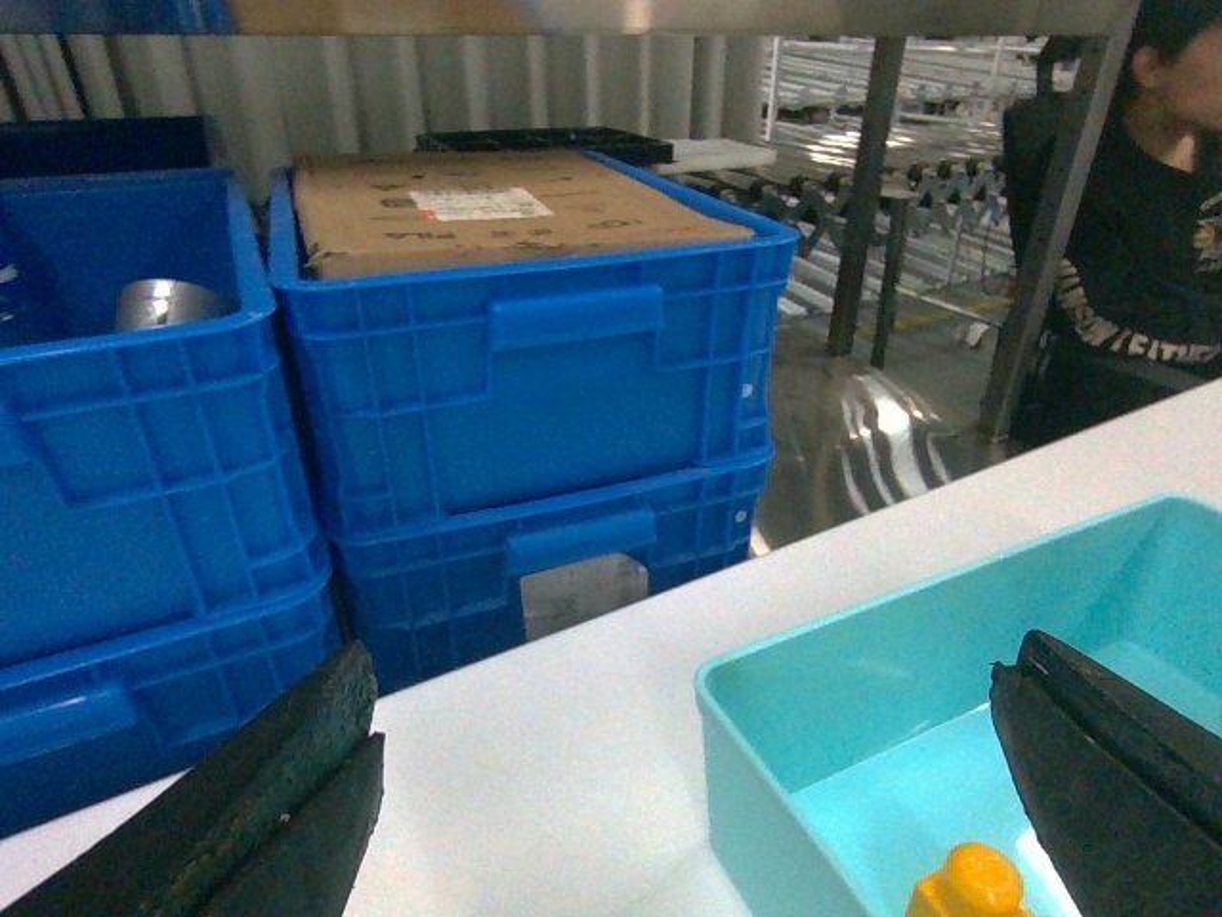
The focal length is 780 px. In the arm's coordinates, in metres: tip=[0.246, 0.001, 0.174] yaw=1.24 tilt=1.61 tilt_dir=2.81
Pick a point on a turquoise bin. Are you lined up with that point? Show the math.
Turquoise bin: pixel (766, 700)
Spot straight below the gripper: below the image
Gap right in the image ≈ 0.050 m
Gap up in the image ≈ 0.167 m
Image right, in the arm's axes = (cos(yaw), sin(yaw)) = (cos(1.24), sin(1.24)) = (0.325, 0.946)
Image up, in the arm's axes = (-sin(yaw), cos(yaw)) = (-0.946, 0.325)
Move = gap right · image right + gap up · image up = 0.050 · (0.325, 0.946) + 0.167 · (-0.946, 0.325) = (-0.142, 0.102) m
Goal = tip + move = (0.246, 0.001) + (-0.142, 0.102) = (0.104, 0.103) m
Length of the move = √((-0.142)² + 0.102²) = 0.175 m
Lined up (within 0.02 m)? 0.175 ≥ 0.02, so no
